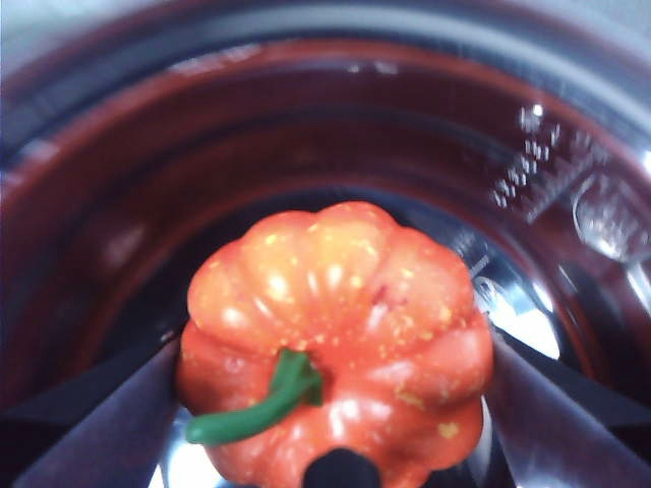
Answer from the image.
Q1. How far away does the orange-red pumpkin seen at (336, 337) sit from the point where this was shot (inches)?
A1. Around 4.1 inches.

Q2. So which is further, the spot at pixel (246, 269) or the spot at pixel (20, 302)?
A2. The spot at pixel (20, 302), I'd say.

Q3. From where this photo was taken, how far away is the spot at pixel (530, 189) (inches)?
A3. Estimated at 6.2 inches.

